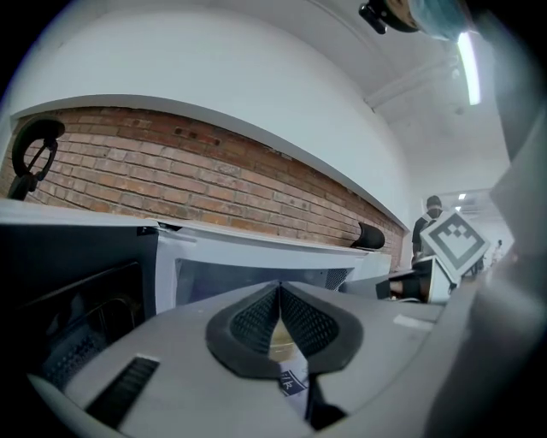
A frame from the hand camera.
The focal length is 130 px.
**Give me the depth of point (338, 181).
Options: 509 millimeters | 814 millimeters**
814 millimeters

**Out of point (356, 168) and point (203, 118), which one is the farther away?
Options: point (356, 168) | point (203, 118)**
point (356, 168)

**Looking at this photo, would you say point (381, 227) is nearer to the camera than point (325, 104)?
Options: No | Yes**
No

**Distance of point (205, 139) from the lens?
Options: 504 millimeters | 107 millimeters | 232 millimeters | 49 millimeters**
504 millimeters

**Please tell me the depth of point (301, 216) as seen from the camera.
Options: 359 millimeters | 722 millimeters**
722 millimeters

**What's the straight distance from point (338, 181) over to point (356, 168)?
Options: 186 millimeters | 366 millimeters**
186 millimeters

**What is the Euclidean distance between point (381, 227) and point (301, 216)?
Options: 1221 millimeters | 690 millimeters | 2161 millimeters | 3826 millimeters**
1221 millimeters

